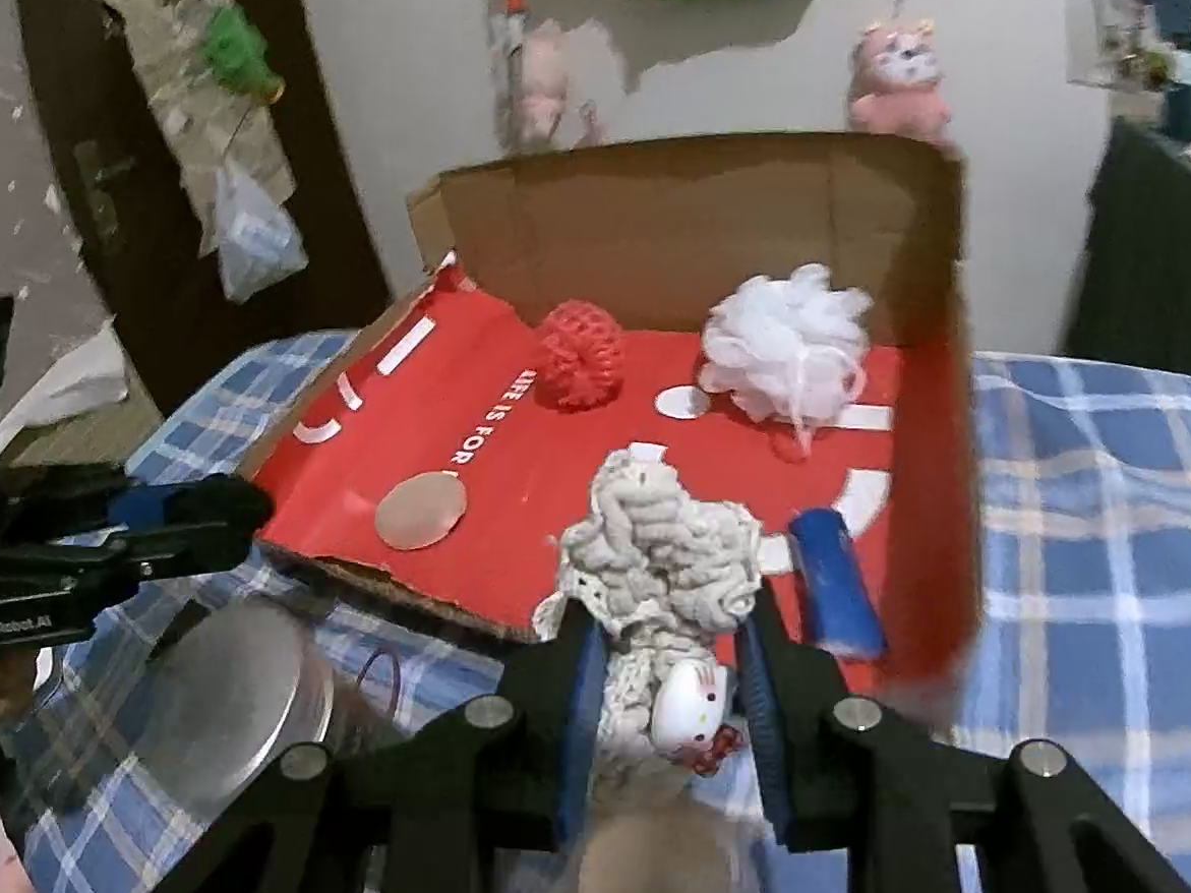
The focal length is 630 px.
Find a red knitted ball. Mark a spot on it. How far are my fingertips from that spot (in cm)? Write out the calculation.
Where the fingertips would meet: at (674, 610), depth ≈ 12.9 cm
Red knitted ball: at (579, 336), depth ≈ 34.5 cm
Forward = object depth - fingertip depth = 34.5 - 12.9 = 21.6 cm
Right of the fingertips ≈ -5.2 cm
Down from the fingertips ≈ -9.4 cm
Total distance = sqrt(forward^2 + right^2 + down^2) = sqrt(21.6^2 + (-5.2)^2 + (-9.4)^2) = 24.1 cm
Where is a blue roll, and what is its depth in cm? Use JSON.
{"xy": [839, 615], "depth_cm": 22.6}
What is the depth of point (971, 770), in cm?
6.5
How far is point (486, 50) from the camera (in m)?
1.163
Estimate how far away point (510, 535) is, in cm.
30.5
